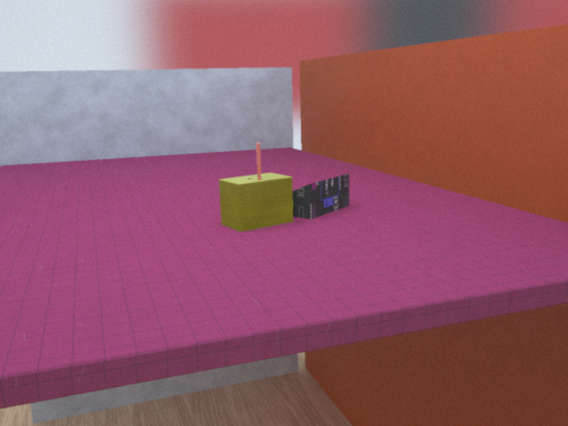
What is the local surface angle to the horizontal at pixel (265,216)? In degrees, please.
90

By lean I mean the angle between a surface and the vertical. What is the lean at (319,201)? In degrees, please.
0

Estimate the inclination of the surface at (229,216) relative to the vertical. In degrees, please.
0

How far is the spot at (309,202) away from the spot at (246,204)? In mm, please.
125

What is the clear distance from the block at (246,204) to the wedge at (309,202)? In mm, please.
10

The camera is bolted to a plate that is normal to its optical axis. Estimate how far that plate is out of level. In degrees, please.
77

